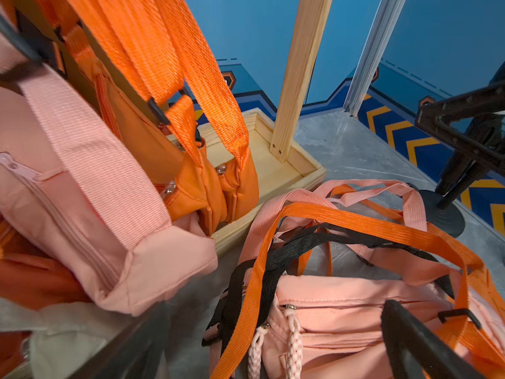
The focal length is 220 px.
- Determine how far the end effector tips are from the pink bag near (54, 145). Answer in a sentence.
- The pink bag near (54, 145) is 5.9 inches away.
